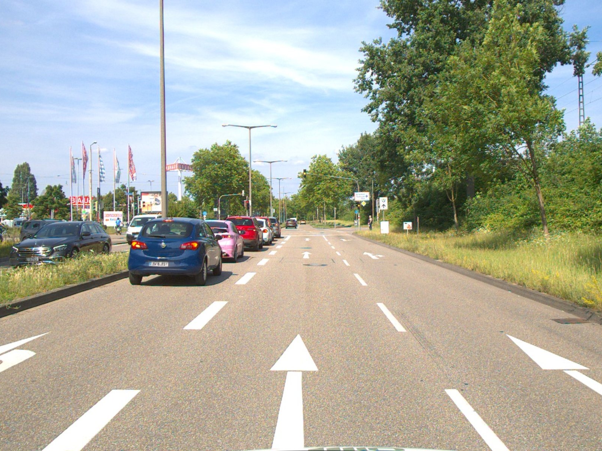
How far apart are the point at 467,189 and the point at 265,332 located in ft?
131

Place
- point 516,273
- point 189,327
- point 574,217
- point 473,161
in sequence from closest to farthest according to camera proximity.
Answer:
point 189,327 < point 516,273 < point 473,161 < point 574,217

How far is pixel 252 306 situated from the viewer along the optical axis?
420 inches

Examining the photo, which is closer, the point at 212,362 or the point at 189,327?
the point at 212,362

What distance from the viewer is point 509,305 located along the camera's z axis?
10.8m

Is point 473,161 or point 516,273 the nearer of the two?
point 516,273

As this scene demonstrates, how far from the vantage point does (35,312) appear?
385 inches

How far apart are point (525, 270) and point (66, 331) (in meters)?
9.54

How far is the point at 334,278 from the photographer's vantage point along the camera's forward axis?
1581 cm

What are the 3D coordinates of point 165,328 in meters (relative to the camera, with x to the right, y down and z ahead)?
(-1.87, 1.35, 8.48)

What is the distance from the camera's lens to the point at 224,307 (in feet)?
34.5

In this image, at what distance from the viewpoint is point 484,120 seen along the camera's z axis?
2043 cm

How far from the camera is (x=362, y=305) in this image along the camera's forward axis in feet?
35.6

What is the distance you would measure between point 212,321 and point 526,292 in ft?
22.0

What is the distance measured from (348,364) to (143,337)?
2886 millimetres

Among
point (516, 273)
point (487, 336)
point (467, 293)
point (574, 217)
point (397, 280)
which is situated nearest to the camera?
point (487, 336)

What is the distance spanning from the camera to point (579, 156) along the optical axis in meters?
32.6

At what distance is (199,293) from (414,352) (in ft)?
20.9

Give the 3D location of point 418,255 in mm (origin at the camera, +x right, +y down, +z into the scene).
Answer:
(4762, 1138, 24364)

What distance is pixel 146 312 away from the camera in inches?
388

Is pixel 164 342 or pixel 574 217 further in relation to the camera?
pixel 574 217

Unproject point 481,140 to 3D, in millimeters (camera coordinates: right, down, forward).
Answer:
(6781, -3036, 22592)

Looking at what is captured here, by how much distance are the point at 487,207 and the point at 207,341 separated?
34.5m
